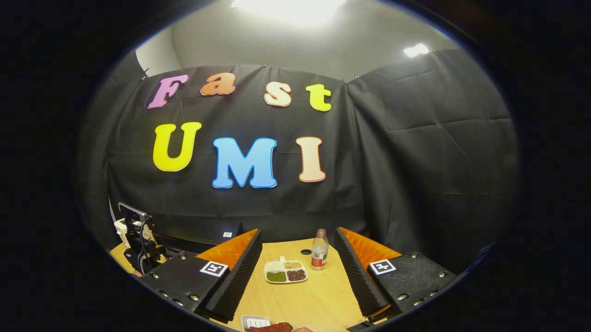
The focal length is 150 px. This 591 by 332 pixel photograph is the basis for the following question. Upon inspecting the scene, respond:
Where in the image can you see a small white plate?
(255, 321)

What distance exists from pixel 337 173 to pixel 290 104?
55.5cm

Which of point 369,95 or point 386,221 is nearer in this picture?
point 386,221

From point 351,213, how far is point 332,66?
141.4cm

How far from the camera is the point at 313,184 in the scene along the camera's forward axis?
0.814 meters

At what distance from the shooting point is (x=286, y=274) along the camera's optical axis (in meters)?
0.399

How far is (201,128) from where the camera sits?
2.142ft

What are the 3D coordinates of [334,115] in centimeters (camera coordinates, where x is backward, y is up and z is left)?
(-91.4, 40.9, -25.5)

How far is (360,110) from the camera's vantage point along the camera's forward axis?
911 millimetres

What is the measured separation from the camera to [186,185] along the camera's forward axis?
611 mm

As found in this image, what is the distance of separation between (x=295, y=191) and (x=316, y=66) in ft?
3.866

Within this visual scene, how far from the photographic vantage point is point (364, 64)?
977 mm

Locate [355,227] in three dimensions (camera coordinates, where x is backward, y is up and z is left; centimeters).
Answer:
(-83.7, -42.4, -37.5)

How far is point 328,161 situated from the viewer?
85.5 centimetres

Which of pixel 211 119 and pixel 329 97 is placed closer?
pixel 211 119

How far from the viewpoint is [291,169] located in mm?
788

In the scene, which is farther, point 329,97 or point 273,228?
point 329,97

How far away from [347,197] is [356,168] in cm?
20.9
